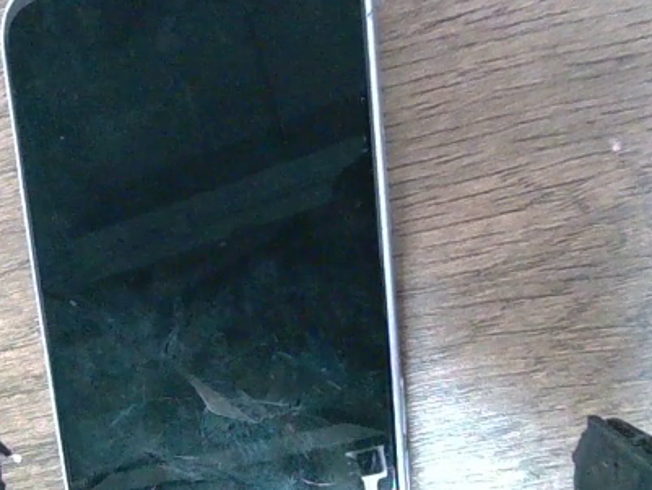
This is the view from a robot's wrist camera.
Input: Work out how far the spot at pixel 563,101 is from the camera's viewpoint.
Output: Approximately 11 cm.
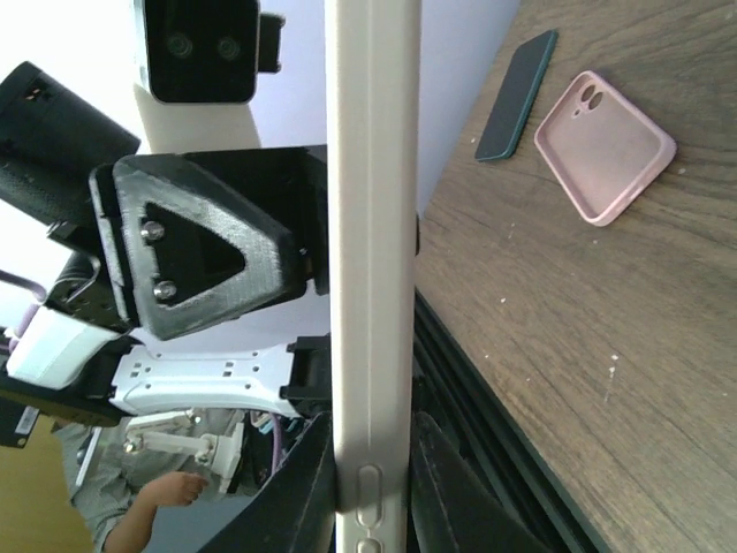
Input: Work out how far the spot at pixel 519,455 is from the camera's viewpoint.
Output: Approximately 35 cm.
